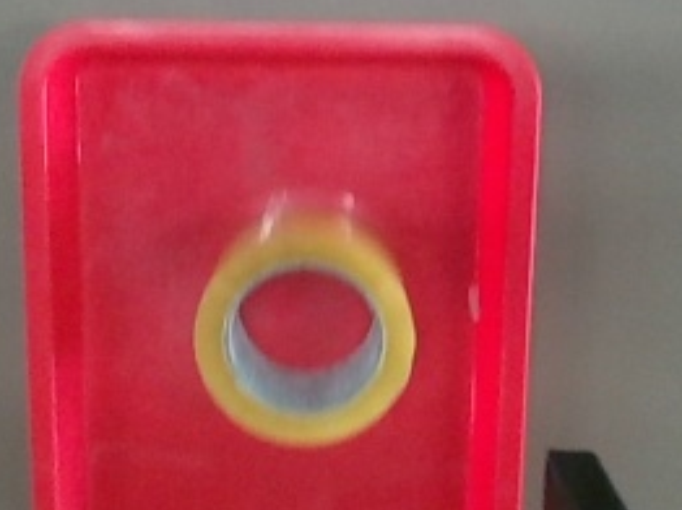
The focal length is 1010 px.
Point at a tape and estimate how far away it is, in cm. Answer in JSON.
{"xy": [305, 425], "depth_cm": 51.6}
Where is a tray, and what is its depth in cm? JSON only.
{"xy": [136, 160], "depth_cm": 54.5}
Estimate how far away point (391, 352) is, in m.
0.51
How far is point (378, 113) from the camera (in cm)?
54.0
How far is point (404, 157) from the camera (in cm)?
54.4
